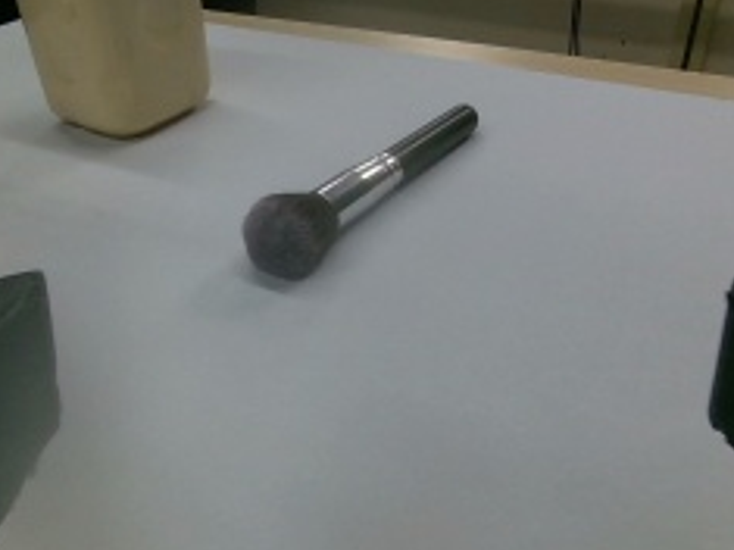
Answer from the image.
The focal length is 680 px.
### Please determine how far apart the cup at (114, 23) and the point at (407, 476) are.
27.6cm

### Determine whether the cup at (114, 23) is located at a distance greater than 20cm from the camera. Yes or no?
yes

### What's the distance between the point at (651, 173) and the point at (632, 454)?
17.3cm

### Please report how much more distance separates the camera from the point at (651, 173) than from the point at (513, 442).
12.6cm

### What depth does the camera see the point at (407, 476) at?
19.2cm

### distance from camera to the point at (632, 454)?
19.6cm

